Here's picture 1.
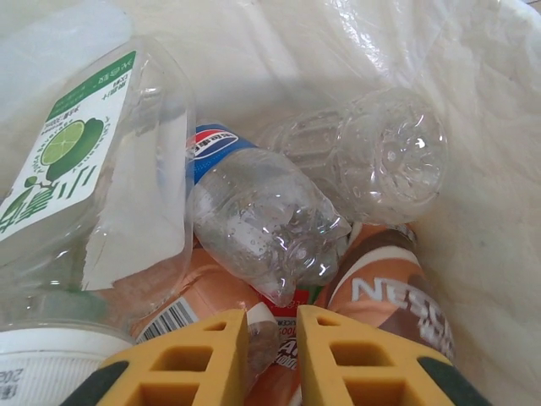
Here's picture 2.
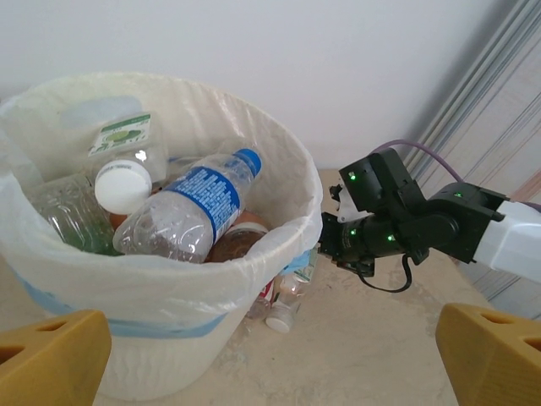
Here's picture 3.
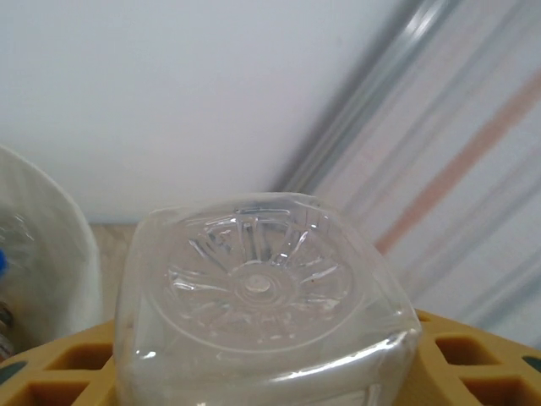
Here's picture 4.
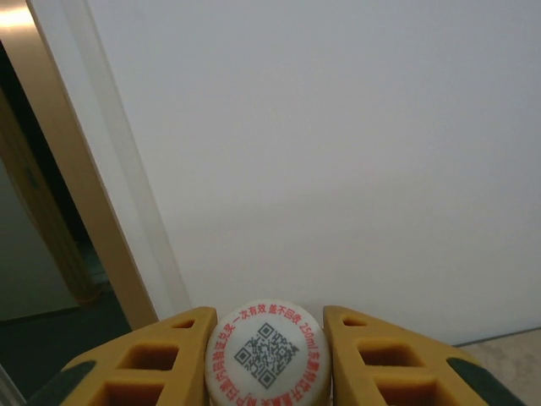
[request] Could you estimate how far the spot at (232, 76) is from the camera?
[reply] 43.3 cm
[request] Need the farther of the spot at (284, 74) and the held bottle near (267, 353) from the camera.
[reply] The spot at (284, 74)
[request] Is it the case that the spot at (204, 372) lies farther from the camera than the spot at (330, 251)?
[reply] No
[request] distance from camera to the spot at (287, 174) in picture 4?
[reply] 48.6 cm
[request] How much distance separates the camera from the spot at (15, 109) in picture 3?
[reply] 44.2 cm
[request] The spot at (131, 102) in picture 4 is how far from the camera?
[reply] 43.7 cm
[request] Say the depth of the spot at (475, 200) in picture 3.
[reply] 61.1 cm
